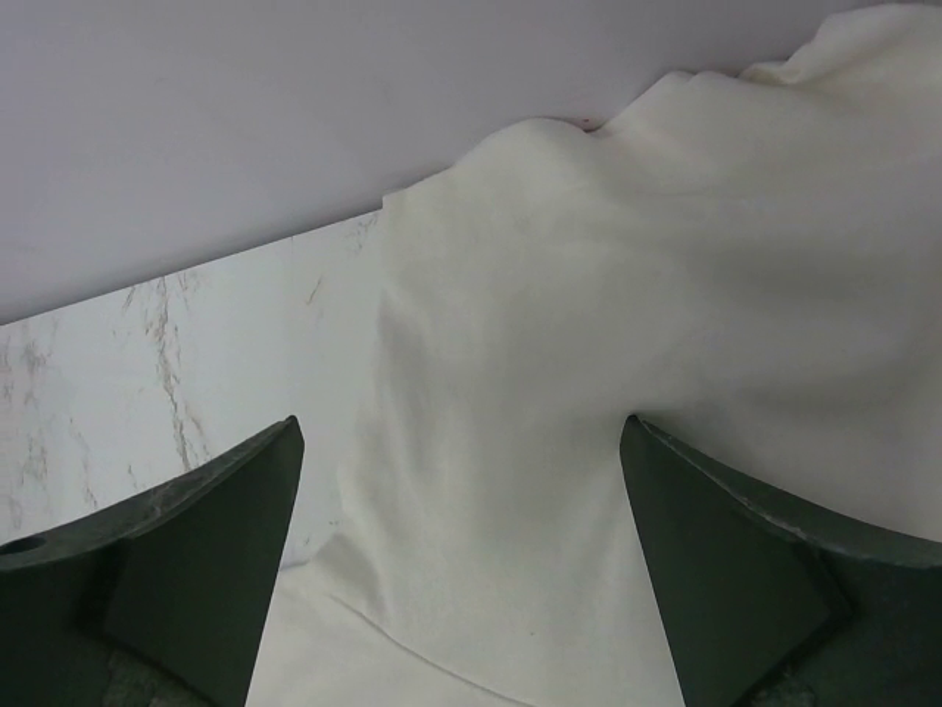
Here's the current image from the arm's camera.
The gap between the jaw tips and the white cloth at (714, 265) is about 8 cm.
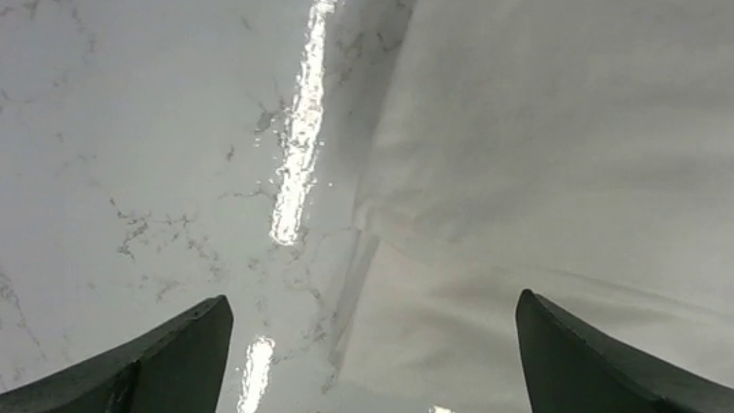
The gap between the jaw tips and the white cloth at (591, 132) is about 13 cm.
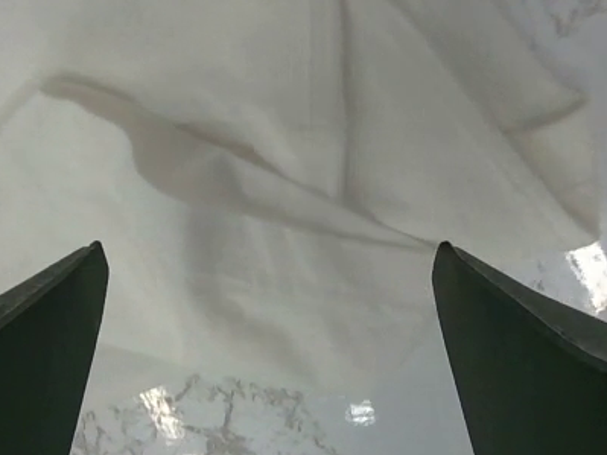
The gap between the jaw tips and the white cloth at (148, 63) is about 12 cm.
